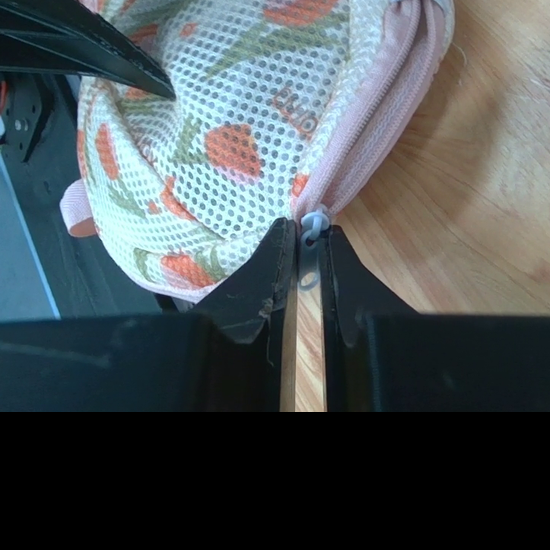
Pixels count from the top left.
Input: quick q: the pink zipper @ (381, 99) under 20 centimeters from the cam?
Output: yes
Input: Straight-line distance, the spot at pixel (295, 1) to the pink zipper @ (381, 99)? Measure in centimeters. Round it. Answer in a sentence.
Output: The real-world distance between the spot at pixel (295, 1) and the pink zipper @ (381, 99) is approximately 4 centimeters.
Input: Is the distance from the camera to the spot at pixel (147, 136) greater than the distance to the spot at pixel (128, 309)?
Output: no
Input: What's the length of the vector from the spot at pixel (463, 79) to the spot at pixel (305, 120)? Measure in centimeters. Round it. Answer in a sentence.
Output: A straight line from the spot at pixel (463, 79) to the spot at pixel (305, 120) would be 6 centimeters long.
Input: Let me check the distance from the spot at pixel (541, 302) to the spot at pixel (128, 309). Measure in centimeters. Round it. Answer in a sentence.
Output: The actual distance between the spot at pixel (541, 302) and the spot at pixel (128, 309) is close to 25 centimeters.
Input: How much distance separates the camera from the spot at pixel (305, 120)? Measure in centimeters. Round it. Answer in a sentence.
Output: The image puts the spot at pixel (305, 120) at a depth of 15 centimeters.
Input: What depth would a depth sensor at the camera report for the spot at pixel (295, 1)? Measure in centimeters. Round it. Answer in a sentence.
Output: The camera is separated from the spot at pixel (295, 1) by 15 centimeters.
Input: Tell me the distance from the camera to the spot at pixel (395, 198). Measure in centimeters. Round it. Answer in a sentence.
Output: The distance between the lens and the spot at pixel (395, 198) is 18 centimeters.
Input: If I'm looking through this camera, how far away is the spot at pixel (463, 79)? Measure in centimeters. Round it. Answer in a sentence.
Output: Measured from the camera, the spot at pixel (463, 79) is 16 centimeters away.
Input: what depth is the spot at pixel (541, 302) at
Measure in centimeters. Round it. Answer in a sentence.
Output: The distance from the camera to the spot at pixel (541, 302) is 15 centimeters.
